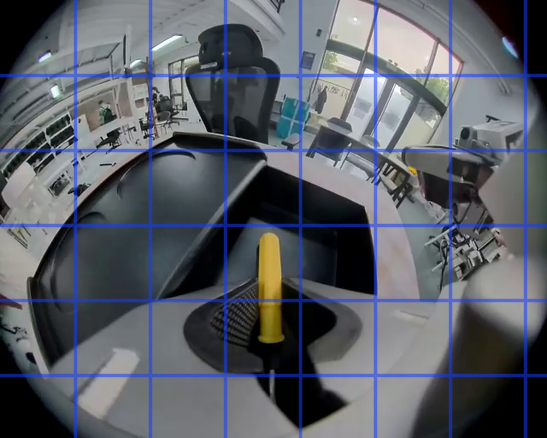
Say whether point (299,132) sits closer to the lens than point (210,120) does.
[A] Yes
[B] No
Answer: B
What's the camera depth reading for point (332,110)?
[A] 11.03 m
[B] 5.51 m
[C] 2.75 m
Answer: C
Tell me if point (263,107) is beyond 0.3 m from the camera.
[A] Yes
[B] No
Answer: A
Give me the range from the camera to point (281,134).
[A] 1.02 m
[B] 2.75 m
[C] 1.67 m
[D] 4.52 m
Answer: B
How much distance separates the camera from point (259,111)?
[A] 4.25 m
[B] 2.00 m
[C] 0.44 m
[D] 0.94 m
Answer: C
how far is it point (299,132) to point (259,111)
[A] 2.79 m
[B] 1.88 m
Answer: A
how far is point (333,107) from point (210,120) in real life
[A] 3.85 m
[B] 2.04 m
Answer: A
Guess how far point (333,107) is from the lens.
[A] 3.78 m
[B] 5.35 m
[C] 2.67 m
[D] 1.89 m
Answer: C
